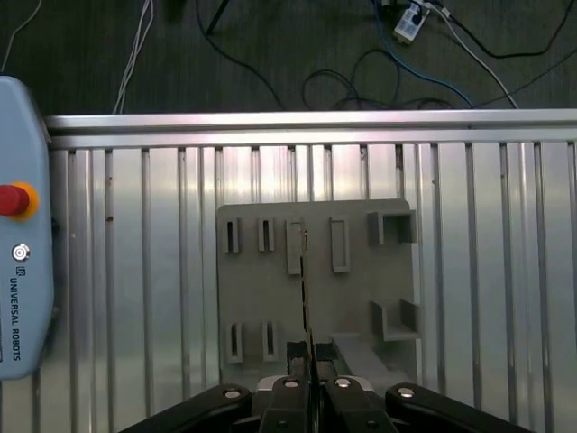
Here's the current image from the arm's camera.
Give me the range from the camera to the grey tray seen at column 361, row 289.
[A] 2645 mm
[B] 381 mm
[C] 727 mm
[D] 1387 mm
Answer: B
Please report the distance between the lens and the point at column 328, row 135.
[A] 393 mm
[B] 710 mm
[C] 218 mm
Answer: A
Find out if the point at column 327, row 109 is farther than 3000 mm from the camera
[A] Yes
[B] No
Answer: B
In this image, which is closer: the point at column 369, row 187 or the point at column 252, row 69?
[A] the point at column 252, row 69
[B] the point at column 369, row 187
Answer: B
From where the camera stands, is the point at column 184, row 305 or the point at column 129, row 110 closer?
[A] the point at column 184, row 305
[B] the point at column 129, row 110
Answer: A
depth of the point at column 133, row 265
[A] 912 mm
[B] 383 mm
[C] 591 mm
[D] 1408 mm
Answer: B
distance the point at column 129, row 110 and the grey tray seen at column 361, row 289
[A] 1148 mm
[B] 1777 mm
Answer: A
